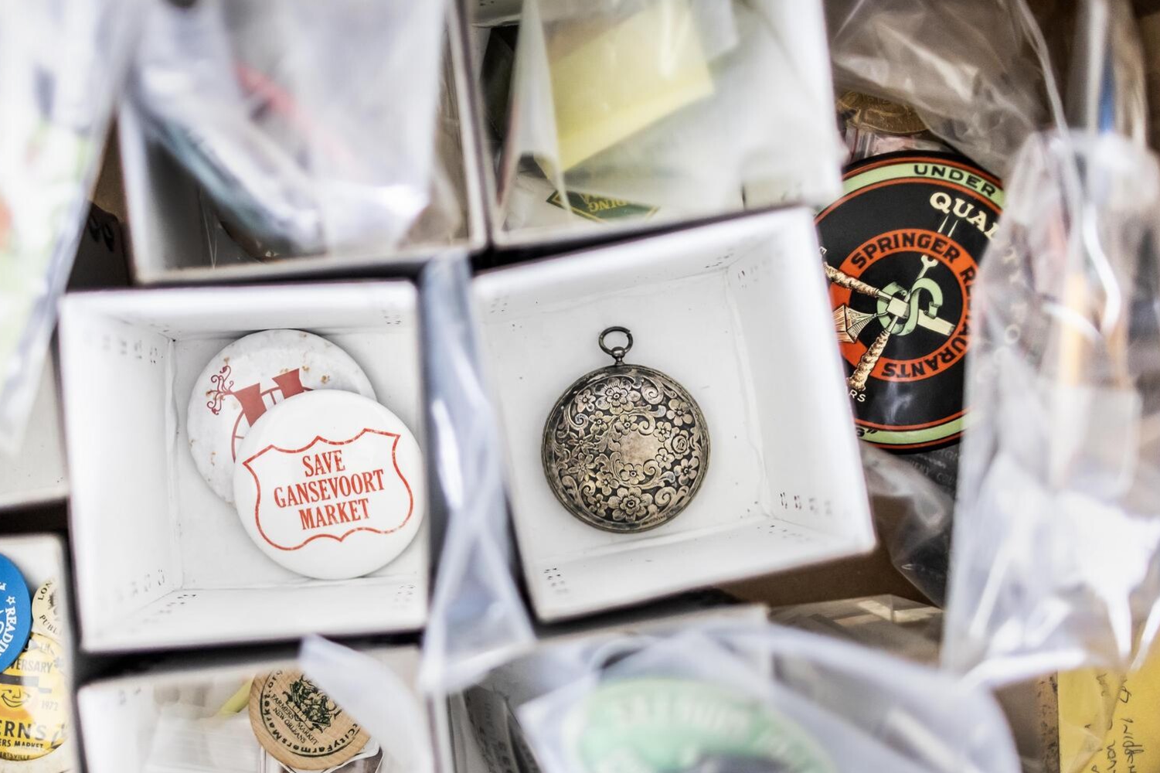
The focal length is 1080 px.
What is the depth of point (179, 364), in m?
0.307
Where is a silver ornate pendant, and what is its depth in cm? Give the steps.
Position in the image: (625, 445)
Edge pixels: (619, 326), (628, 532)
Span in the image = √((628 − 619)² + (532 − 326)²) = 206 px
True span ≈ 5.8 cm
Distance from the camera = focal length × true span / span in the image = 1080 × 5.8 / 206 = 30.4 cm
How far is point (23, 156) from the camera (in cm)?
24.3
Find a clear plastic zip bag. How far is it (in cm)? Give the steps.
Position in the image: (1084, 420)
Edge pixels: (1056, 666), (1112, 133)
Span in the image = √((1112 − 1056)² + (666 − 133)²) = 536 px
True span ≈ 13.5 cm
Distance from the camera = focal length × true span / span in the image = 1080 × 13.5 / 536 = 27.2 cm
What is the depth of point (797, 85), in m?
0.275
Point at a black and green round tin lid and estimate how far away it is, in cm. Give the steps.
Position in the image: (908, 291)
Edge pixels: (902, 451), (914, 151)
Span in the image = √((914 − 902)² + (451 − 151)²) = 300 px
True span ≈ 9.4 cm
Distance from the camera = focal length × true span / span in the image = 1080 × 9.4 / 300 = 33.8 cm
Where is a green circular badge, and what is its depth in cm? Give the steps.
Position in the image: (684, 736)
Edge pixels: (569, 727), (826, 754)
Span in the image = √((826 − 569)² + (754 − 727)²) = 258 px
True span ≈ 6.1 cm
Distance from the camera = focal length × true span / span in the image = 1080 × 6.1 / 258 = 25.5 cm
